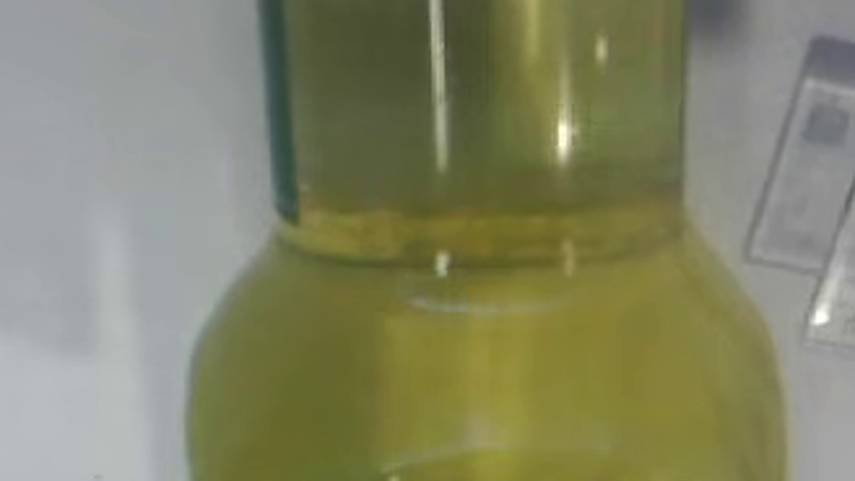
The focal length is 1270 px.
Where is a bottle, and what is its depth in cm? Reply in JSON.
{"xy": [484, 419], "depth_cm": 11.0}
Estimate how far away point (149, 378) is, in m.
0.169
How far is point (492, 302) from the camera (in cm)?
11.0
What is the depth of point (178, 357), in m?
0.168
